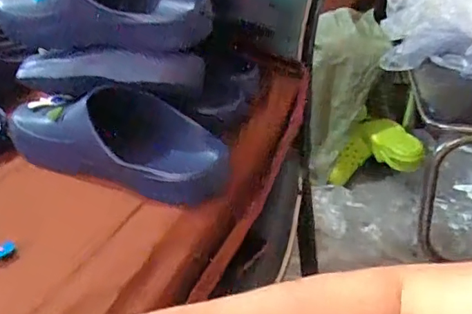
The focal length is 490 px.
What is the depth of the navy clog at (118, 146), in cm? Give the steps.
Endpoints: (12, 112), (229, 173)
Actual span ≈ 26.4 cm
Apparent span = √((229 − 12)² + (173 − 112)²) = 225 px
Distance = focal length × actual span ÷ apparent span = 490 × 26.4 ÷ 225 = 57.5 cm
